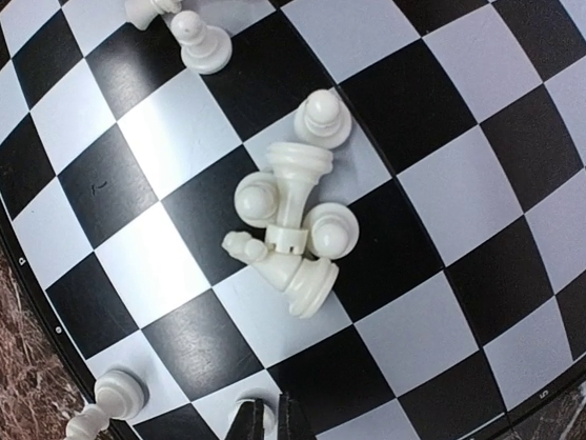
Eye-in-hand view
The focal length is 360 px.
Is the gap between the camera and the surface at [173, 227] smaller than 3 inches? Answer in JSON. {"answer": false}
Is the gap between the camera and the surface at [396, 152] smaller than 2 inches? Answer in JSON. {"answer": false}
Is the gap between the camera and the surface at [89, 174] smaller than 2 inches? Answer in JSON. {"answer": false}
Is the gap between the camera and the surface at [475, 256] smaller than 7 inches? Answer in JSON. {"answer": true}
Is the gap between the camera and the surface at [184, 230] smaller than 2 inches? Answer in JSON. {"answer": false}
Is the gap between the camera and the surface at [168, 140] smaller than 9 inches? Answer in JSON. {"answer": true}
